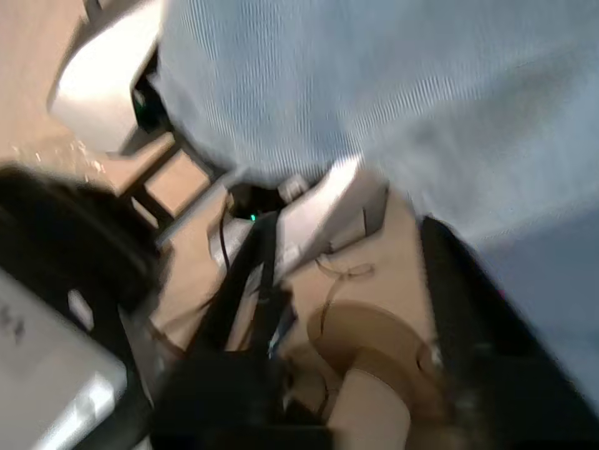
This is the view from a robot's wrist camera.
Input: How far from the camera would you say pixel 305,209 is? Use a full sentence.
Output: The distance between the lens and pixel 305,209 is 0.660 metres.
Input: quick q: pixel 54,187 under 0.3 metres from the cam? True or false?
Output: False.
